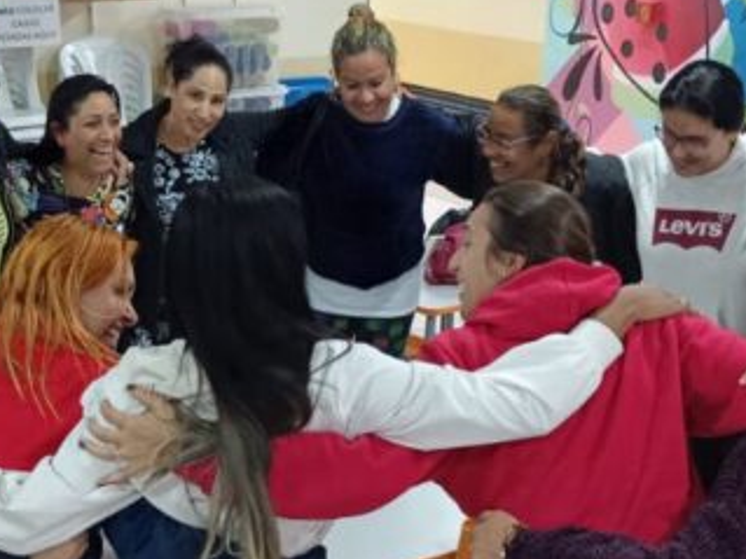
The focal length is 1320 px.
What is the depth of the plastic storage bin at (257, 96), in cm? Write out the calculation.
Endpoints: (228, 101), (285, 96)
True size ≈ 24.1 cm
Apparent size = √((285 − 228)² + (101 − 96)²) = 57 px
Distance from the camera = focal length × true size / apparent size = 1320 × 24.1 / 57 = 558.1 cm
